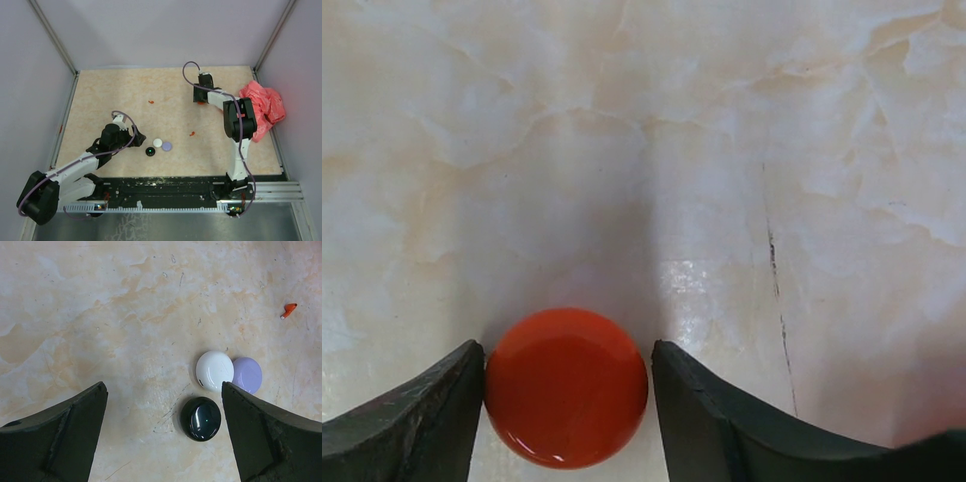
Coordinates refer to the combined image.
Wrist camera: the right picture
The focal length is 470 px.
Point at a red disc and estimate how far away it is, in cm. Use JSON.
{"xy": [565, 387], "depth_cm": 13.1}
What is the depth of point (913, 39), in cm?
14.0
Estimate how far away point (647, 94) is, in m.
0.14
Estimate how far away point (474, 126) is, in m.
0.14
